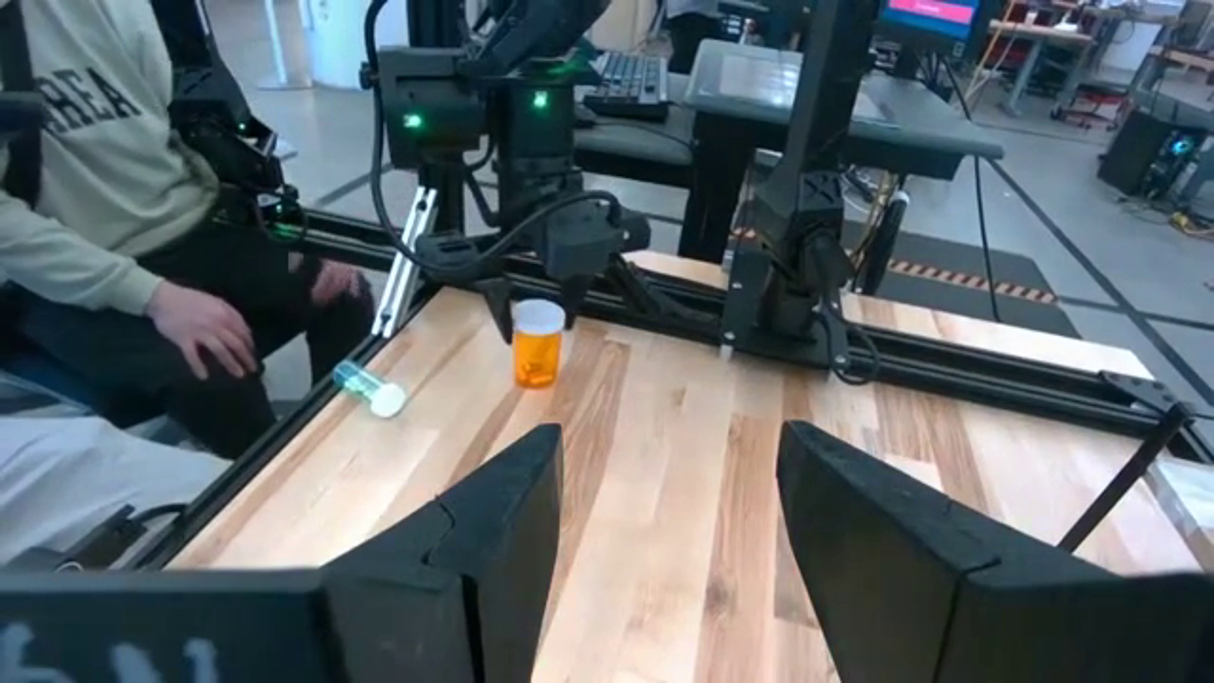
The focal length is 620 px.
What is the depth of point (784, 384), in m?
0.59
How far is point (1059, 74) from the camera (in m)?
5.25
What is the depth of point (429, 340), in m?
0.58
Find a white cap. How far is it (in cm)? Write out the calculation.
Location: (539, 317)
Edge pixels: (515, 317), (564, 317)
Size in pixels = 564 - 515 = 49 px
True size ≈ 4.2 cm
Distance from the camera = focal length * true size / size in pixels = 620 * 4.2 / 49 = 53.1 cm
